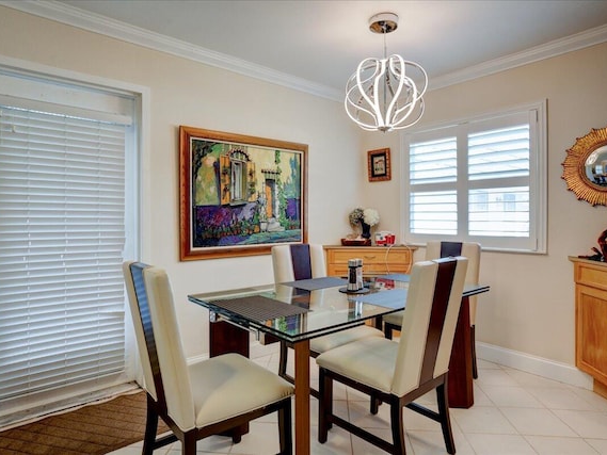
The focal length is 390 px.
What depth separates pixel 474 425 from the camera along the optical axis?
2.27 m

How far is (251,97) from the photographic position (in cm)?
331

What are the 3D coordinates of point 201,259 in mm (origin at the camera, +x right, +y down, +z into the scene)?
(-806, 251, 3011)

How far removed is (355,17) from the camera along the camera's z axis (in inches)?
96.6

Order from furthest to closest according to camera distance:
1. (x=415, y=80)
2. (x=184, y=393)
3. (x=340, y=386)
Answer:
(x=415, y=80) → (x=340, y=386) → (x=184, y=393)

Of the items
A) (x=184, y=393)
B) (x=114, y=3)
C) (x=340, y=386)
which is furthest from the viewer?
(x=340, y=386)

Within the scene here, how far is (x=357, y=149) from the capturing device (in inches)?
166

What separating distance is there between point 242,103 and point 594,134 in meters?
2.63

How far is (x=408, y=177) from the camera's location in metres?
3.87

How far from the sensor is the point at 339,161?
4.04 m

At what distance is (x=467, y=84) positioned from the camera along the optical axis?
135 inches

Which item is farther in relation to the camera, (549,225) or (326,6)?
(549,225)

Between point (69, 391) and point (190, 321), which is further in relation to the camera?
point (190, 321)

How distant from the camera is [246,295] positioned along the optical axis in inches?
86.1

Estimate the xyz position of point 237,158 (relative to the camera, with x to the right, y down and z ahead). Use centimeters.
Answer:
(-55, -57, 318)

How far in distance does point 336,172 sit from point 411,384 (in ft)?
8.54

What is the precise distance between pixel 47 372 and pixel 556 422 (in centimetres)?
312

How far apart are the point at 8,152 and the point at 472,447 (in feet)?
10.2

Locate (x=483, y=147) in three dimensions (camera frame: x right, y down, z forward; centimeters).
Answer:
(154, -69, 334)

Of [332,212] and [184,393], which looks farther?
[332,212]

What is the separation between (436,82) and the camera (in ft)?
11.8

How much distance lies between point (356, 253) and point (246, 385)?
224 centimetres

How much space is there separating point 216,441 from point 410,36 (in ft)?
9.43
